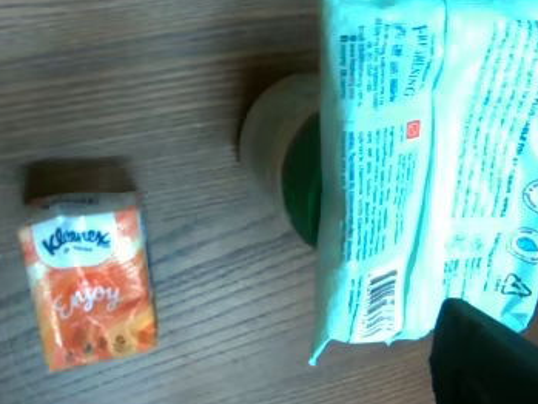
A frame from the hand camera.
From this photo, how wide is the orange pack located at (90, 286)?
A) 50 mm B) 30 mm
A
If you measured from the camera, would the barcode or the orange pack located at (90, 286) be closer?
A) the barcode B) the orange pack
A
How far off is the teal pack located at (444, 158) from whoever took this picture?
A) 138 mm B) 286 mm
A
